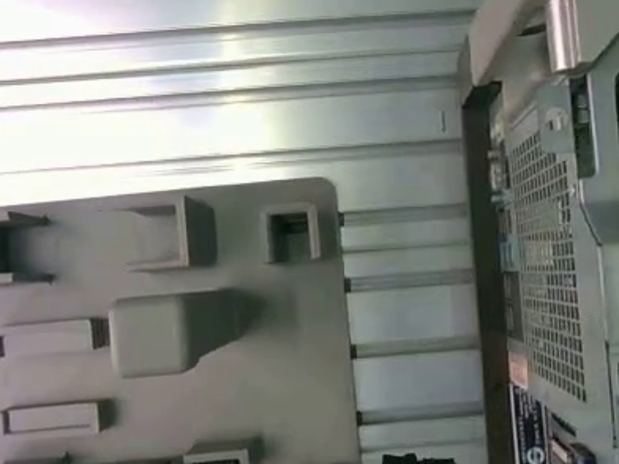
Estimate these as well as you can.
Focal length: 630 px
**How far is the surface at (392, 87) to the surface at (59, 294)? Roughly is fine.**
232 mm

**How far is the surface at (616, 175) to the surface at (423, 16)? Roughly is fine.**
203 mm

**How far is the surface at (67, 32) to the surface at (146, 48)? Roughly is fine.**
49 mm

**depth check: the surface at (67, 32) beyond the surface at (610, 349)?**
yes

